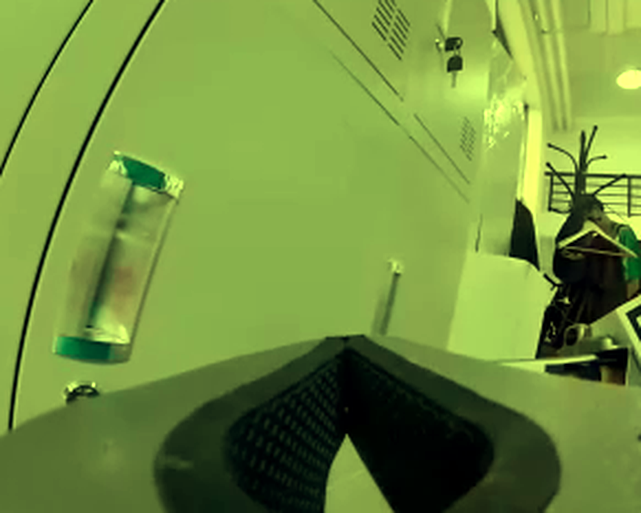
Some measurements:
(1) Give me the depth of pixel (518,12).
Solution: Depth: 3.119 meters.
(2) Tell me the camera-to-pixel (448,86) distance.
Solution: Approximately 0.435 meters.
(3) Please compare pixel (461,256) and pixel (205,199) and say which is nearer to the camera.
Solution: Going with pixel (205,199).
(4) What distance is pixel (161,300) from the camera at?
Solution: It's about 0.189 meters away.
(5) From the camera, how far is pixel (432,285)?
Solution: That's 0.482 meters.
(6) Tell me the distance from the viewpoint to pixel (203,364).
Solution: 0.220 meters.
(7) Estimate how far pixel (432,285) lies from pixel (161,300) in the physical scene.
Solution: It's about 0.388 meters.
